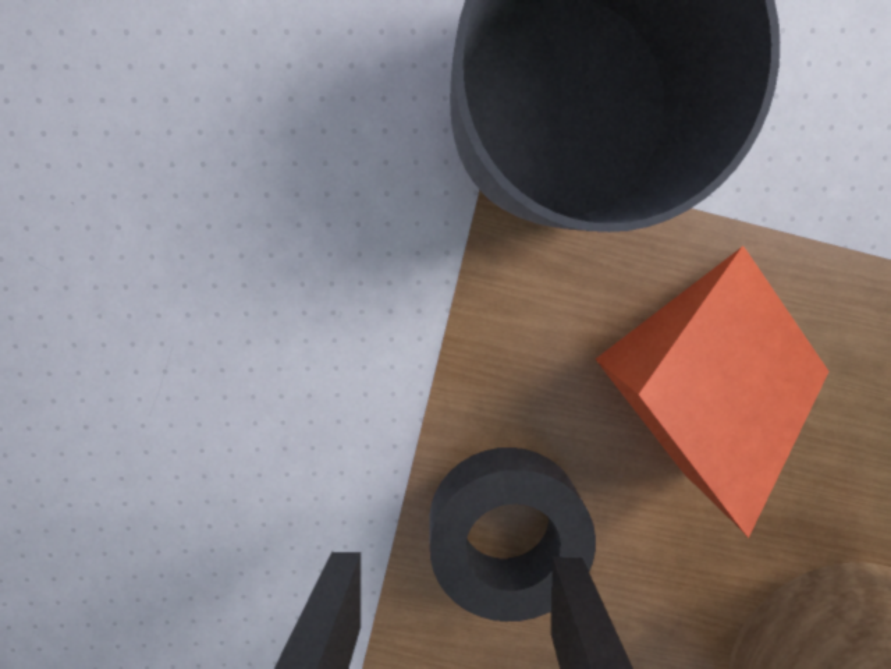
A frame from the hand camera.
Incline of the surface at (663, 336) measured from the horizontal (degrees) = 90
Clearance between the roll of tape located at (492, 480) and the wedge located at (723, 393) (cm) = 3
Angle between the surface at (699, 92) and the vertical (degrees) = 2
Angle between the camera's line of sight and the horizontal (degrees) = 79
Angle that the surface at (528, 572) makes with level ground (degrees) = 90
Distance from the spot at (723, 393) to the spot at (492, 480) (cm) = 8
